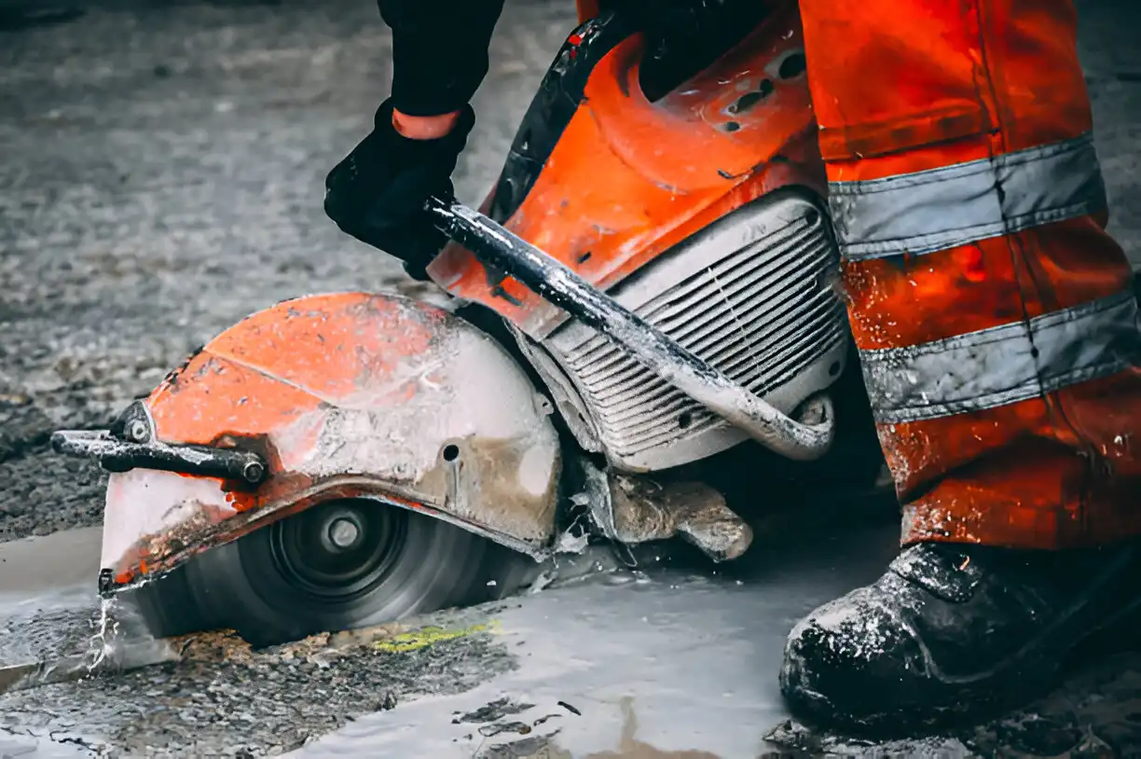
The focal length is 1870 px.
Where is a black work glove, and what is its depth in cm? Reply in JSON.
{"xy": [396, 188], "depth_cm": 146.2}
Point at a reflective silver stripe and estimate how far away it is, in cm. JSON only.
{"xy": [966, 200], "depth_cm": 128.7}
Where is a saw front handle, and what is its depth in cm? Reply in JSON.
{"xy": [638, 335], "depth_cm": 141.4}
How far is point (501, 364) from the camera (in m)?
1.521
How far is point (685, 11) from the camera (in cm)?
145.3
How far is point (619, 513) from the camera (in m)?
1.531
